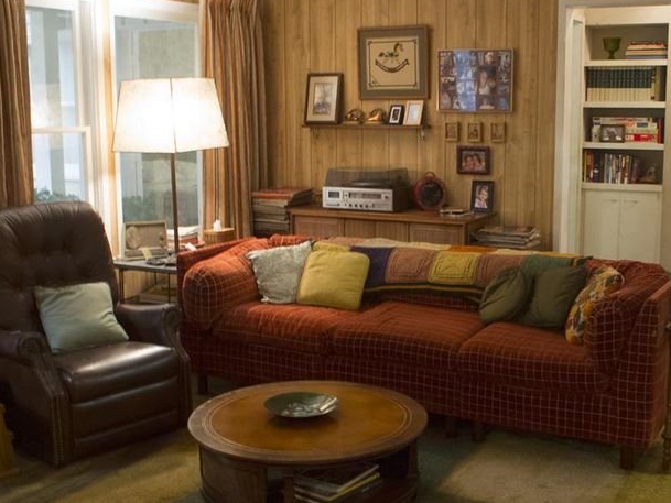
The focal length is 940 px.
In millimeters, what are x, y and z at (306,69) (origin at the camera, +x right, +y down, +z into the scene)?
(-200, -1267, 6573)

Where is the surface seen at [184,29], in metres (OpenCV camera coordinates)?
(-0.97, -1.43, 6.05)

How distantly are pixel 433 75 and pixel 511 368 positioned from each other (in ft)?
8.82

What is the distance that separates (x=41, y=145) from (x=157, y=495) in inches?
89.6

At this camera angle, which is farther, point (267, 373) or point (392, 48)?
point (392, 48)

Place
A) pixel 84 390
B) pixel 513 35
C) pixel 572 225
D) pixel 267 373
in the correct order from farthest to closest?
pixel 572 225, pixel 513 35, pixel 267 373, pixel 84 390

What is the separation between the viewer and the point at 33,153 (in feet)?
16.5

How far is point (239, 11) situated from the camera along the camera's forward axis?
20.6 ft

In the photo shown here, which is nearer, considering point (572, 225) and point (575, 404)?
point (575, 404)

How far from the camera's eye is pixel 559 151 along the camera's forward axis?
5.76 metres

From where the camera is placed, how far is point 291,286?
489 centimetres

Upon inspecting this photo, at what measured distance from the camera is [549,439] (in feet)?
13.8

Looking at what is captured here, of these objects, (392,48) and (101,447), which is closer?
(101,447)

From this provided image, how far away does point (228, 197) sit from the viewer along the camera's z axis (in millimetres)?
6250

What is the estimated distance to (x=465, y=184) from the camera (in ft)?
20.0

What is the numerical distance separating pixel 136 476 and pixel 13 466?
1.65 ft

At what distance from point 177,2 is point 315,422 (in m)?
3.39

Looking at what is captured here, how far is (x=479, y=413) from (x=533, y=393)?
10.5 inches

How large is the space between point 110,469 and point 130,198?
2.18m

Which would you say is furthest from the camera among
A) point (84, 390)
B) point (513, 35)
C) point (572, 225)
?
point (572, 225)

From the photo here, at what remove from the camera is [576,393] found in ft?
12.7

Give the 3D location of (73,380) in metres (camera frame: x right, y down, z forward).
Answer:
(-1.08, 0.53, 3.88)

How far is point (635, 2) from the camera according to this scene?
212 inches
